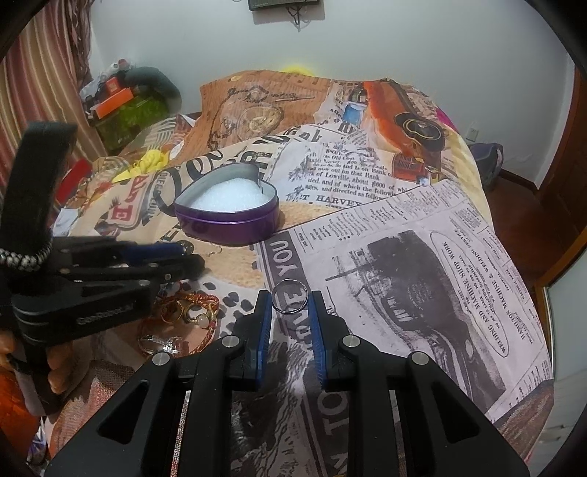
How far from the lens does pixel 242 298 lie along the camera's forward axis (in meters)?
0.162

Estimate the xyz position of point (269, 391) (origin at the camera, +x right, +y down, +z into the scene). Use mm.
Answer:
(-8, 75, 96)

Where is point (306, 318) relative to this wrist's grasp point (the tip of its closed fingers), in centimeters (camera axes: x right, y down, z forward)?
(1.3, 1.4, 1.6)

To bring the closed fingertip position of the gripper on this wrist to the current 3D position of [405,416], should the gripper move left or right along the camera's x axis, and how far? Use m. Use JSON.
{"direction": "right", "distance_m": 0.040}

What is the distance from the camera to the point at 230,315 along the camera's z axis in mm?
150

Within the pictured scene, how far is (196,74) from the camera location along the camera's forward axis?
1161mm

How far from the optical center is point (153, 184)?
0.292 m

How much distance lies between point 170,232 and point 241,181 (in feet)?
0.315

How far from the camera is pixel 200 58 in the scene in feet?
3.487

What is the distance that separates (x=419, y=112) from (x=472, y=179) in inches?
9.52

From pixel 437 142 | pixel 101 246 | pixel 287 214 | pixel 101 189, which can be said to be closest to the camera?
pixel 101 246

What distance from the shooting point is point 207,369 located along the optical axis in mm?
63

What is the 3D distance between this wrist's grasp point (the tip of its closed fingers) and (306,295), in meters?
0.031

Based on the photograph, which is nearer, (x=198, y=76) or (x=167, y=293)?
(x=167, y=293)

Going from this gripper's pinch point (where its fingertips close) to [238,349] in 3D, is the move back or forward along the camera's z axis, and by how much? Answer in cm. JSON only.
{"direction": "back", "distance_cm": 5.5}

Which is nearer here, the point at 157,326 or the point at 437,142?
the point at 157,326

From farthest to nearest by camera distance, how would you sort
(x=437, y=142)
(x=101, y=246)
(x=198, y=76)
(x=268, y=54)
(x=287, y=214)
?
1. (x=198, y=76)
2. (x=268, y=54)
3. (x=437, y=142)
4. (x=287, y=214)
5. (x=101, y=246)

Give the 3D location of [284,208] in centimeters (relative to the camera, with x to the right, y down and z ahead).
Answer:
(-0.1, -3.4, 23.2)

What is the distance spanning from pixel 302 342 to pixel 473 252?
0.175 metres

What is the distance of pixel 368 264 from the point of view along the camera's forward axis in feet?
0.561

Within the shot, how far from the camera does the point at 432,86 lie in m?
0.893

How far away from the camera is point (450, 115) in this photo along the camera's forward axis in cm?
98.3

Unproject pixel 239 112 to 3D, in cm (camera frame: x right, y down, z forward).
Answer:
(-12.3, -34.1, 52.0)

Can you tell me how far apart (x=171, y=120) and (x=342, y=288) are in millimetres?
1124

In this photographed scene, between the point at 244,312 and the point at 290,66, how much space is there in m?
1.428

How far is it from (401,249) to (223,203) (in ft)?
0.552

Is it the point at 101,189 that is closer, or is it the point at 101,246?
the point at 101,246
